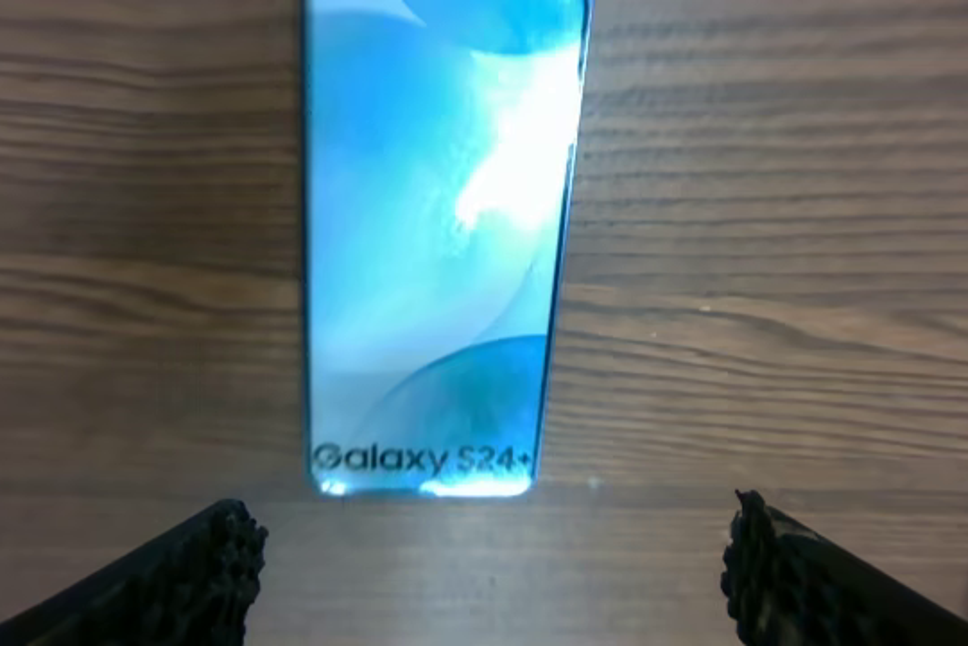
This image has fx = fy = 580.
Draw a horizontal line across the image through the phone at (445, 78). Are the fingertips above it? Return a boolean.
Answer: false
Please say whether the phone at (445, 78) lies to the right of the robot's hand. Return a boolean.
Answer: false
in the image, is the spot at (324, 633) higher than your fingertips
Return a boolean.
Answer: false
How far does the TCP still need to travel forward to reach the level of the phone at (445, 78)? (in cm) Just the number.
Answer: 9.8
